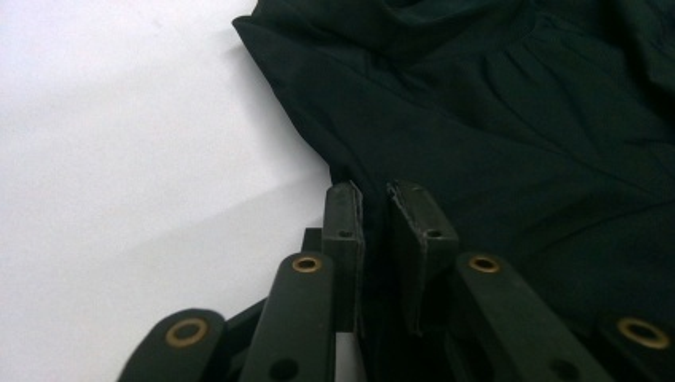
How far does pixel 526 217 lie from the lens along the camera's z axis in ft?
0.332

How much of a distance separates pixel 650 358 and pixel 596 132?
10.0cm

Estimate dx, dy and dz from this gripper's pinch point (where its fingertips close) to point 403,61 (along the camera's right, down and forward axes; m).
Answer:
(0.015, -0.056, 0.016)

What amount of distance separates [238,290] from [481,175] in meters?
0.081

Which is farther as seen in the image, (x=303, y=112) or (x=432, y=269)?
(x=303, y=112)

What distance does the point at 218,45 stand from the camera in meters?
0.134

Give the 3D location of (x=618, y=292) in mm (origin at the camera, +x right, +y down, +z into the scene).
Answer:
(79, 28, 96)

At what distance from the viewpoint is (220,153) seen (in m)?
0.117

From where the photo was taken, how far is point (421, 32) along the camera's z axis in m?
0.128

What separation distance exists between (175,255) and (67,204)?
0.118 feet

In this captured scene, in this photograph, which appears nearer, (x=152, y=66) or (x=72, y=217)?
(x=72, y=217)

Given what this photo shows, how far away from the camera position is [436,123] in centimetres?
11.4

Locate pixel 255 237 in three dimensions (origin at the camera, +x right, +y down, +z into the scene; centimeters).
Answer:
(-2.6, 1.5, 10.8)

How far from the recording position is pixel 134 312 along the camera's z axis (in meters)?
0.095

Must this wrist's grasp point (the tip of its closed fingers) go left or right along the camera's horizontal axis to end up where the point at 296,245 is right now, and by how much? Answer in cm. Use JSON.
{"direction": "left", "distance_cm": 2.3}

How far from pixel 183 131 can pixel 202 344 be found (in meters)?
0.084

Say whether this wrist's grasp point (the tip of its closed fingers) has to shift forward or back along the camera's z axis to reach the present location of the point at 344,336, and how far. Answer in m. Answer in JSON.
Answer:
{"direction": "back", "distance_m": 0.026}

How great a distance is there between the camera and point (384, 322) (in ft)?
0.276

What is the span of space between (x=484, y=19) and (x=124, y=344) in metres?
0.172

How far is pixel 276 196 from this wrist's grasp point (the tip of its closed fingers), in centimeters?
3.1

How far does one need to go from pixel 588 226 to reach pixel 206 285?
0.115 m

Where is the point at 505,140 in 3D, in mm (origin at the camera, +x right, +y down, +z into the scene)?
(56, -17, 116)

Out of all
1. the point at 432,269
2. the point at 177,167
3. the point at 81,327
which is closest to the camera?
the point at 432,269

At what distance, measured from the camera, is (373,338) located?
83mm

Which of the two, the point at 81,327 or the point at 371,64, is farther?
the point at 371,64

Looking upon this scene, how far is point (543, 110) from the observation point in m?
0.129

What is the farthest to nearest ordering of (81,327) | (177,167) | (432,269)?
1. (177,167)
2. (81,327)
3. (432,269)
